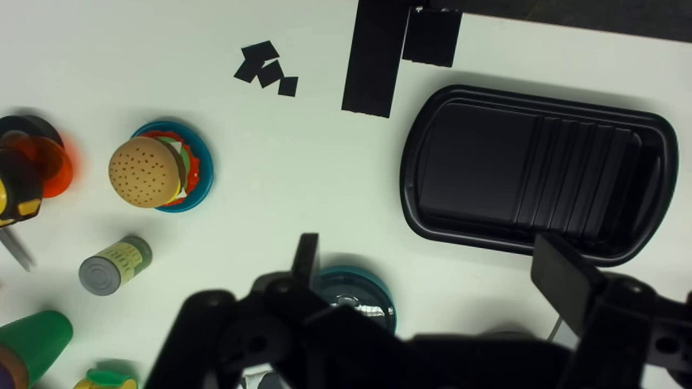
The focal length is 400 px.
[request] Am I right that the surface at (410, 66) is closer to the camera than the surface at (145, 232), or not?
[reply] yes
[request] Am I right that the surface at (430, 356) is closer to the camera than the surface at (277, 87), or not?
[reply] yes
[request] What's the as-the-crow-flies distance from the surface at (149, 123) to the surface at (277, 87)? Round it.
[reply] 14 centimetres
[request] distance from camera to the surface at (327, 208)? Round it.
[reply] 43 centimetres
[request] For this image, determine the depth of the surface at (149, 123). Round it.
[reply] 42 centimetres
